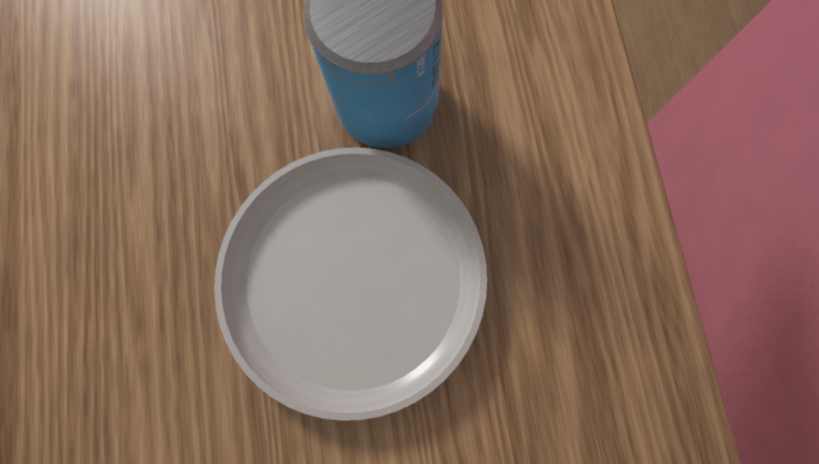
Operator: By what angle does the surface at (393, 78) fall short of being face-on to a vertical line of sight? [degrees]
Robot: ~90 deg
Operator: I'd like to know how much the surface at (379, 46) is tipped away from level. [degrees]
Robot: ~0 deg
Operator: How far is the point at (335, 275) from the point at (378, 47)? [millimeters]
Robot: ~151 mm
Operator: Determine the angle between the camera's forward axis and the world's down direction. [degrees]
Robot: ~13 deg
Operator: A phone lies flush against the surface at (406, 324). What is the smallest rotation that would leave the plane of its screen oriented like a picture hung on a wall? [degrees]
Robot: ~90 deg
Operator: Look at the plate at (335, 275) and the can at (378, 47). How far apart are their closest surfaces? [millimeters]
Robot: ~7 mm
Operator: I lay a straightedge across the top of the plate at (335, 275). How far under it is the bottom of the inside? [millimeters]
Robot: ~14 mm
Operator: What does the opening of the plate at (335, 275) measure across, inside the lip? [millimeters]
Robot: ~167 mm
